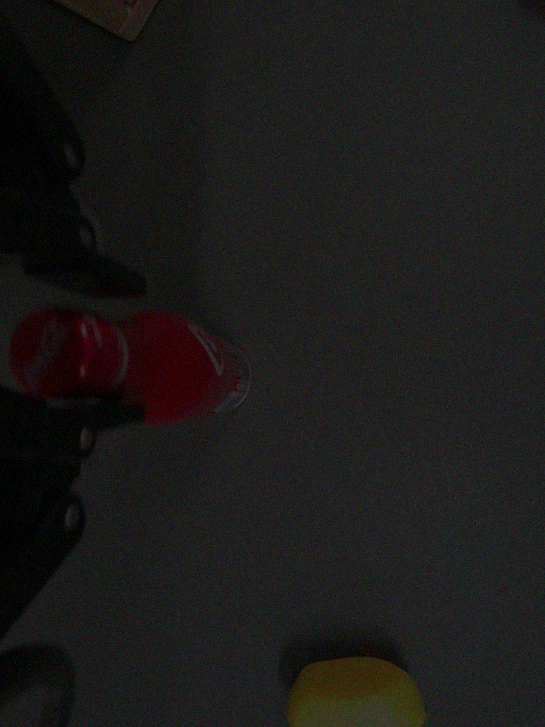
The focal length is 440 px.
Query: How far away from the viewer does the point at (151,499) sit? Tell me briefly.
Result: The point at (151,499) sits about 12.1 inches away.
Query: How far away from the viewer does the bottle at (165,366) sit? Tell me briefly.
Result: The depth is 6.4 inches.
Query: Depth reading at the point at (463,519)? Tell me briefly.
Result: I'd say 11.2 inches.
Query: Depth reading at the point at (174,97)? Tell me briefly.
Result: It's 12.3 inches away.
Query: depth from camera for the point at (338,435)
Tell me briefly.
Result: Estimated at 11.6 inches.
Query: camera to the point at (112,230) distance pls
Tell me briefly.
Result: The point at (112,230) sits about 12.4 inches away.
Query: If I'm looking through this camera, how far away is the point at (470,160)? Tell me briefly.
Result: Its depth is about 11.4 inches.
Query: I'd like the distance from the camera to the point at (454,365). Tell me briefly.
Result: It's 11.3 inches away.
